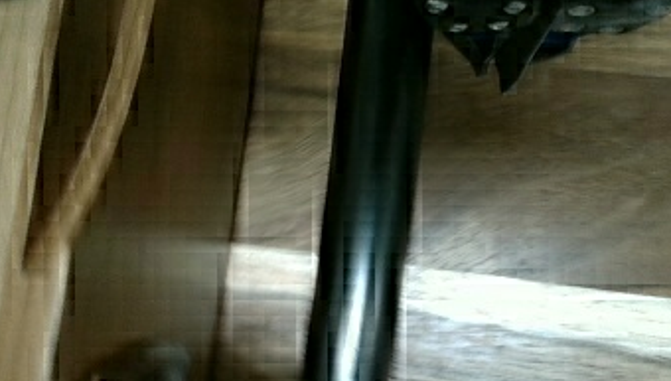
The camera sees the spot at pixel (573, 279) at a depth of twenty centimetres.
As the crow flies, the spot at pixel (573, 279) to the spot at pixel (630, 368) is three centimetres.
The camera is separated from the spot at pixel (512, 237) by twenty centimetres.
